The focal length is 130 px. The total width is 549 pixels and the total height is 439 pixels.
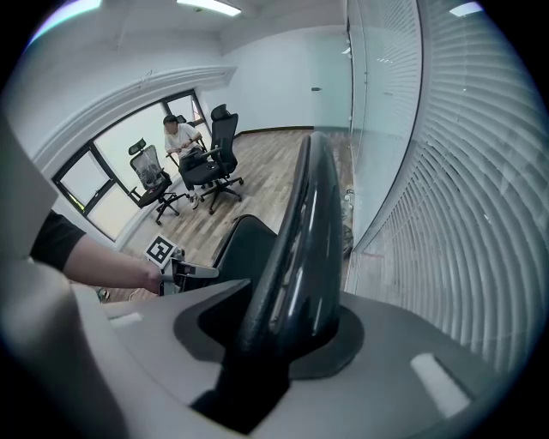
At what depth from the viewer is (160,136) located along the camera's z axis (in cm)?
213.2

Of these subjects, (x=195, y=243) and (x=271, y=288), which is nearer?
(x=271, y=288)

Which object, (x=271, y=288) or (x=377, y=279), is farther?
(x=377, y=279)

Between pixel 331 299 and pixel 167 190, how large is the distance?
320.1 cm

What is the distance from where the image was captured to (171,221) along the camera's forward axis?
1.707 metres

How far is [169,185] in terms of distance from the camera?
1.663 metres

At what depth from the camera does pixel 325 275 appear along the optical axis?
63 millimetres

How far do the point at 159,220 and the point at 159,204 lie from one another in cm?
60.9

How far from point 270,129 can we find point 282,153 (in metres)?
1.782

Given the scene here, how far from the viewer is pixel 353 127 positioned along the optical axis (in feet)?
5.599

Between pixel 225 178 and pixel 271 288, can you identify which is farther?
pixel 225 178

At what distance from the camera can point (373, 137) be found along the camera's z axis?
0.720 meters

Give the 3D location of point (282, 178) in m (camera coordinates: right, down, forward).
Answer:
(0.151, -0.559, 1.760)

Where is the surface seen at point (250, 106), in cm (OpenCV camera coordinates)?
(-61.2, -317.4, 298.1)

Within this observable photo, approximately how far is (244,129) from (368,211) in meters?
4.331

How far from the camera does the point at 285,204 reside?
1.435m

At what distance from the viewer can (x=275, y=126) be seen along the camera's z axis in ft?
10.733

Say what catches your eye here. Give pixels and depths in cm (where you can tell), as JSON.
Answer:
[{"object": "seat", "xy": [249, 249]}, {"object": "person", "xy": [180, 137], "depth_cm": 151.3}]
